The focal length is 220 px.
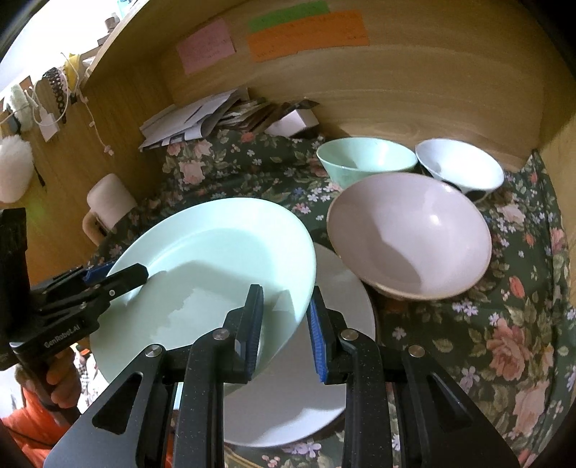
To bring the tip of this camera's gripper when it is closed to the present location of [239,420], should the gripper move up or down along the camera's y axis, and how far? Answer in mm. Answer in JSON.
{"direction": "down", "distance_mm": 94}

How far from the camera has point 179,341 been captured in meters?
0.130

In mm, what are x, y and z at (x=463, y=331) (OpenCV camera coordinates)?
(152, 78, 128)

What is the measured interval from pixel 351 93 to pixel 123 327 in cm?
42.2

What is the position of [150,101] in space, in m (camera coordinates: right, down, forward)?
(-0.306, -0.319, 0.377)

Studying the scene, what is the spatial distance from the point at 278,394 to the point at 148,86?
1.977 feet

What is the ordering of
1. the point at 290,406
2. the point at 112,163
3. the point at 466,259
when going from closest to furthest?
the point at 290,406 < the point at 466,259 < the point at 112,163

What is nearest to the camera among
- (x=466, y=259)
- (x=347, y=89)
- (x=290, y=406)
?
(x=290, y=406)

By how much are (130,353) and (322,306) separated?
14.6 centimetres

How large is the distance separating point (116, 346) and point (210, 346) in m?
0.126

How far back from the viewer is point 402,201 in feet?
0.712

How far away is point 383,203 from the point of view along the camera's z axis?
0.224 metres

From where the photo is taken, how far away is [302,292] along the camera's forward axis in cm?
11.0

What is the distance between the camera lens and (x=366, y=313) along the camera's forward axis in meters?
0.148

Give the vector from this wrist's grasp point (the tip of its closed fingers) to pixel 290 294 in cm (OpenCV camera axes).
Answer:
(0.4, -0.7, -1.3)

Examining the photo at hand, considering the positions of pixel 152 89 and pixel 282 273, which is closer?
pixel 282 273

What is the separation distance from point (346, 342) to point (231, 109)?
38.6 centimetres

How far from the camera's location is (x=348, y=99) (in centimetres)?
30.2

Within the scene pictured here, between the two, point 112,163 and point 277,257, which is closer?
point 277,257

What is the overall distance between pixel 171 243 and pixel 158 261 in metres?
0.022

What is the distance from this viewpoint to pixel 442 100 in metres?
0.221

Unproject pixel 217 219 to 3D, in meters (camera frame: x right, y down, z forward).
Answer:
(-0.058, -0.017, 0.195)

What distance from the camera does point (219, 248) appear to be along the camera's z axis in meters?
0.176

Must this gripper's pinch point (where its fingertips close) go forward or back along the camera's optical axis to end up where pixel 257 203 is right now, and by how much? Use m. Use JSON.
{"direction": "forward", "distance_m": 0.047}

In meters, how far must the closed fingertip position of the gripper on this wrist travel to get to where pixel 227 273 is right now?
0.050

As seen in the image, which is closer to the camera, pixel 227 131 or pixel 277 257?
pixel 277 257

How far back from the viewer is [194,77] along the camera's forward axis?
1.194 feet
